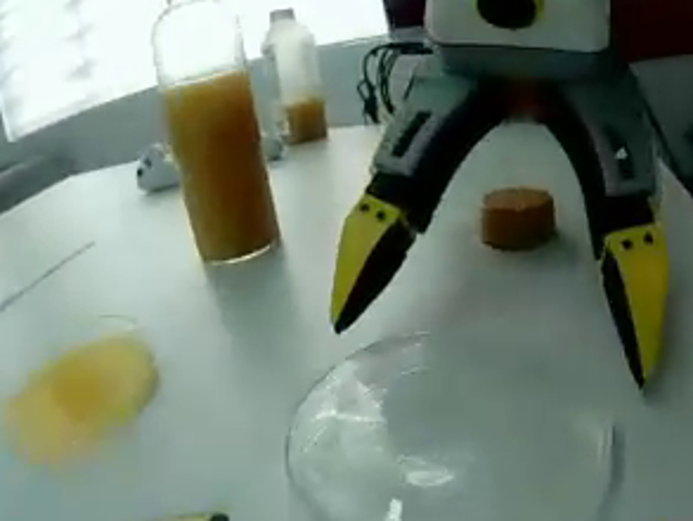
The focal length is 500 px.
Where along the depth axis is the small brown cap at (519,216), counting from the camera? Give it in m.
0.289
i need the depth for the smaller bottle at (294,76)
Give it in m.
0.722
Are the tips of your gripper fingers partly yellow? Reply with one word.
Yes
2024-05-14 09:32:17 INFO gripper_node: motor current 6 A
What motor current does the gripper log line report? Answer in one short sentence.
The log line reports a motor current of 6 A.
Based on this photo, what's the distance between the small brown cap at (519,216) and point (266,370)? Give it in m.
0.172
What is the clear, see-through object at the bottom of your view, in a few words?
A clear glass or plastic bowl or dish
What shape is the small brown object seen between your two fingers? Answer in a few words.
A short, squat cylinder
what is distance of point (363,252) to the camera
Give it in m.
0.215
